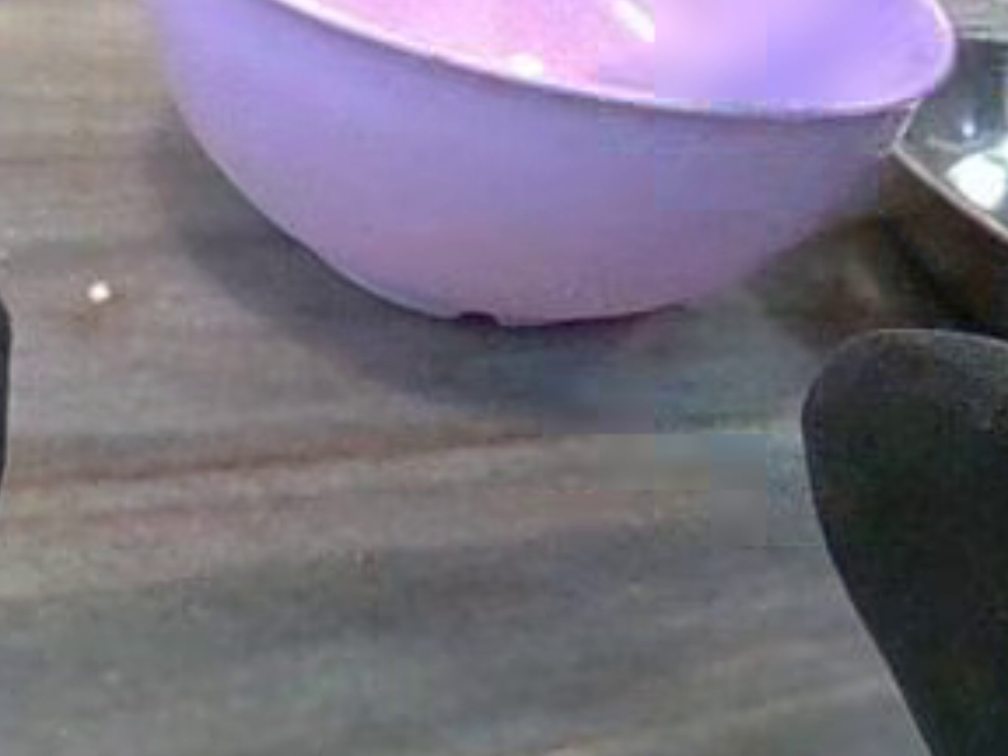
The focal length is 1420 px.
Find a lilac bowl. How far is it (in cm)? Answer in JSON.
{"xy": [432, 71], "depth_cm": 19.1}
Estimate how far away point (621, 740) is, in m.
0.177
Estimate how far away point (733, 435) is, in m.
0.235
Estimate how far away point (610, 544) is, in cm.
20.8
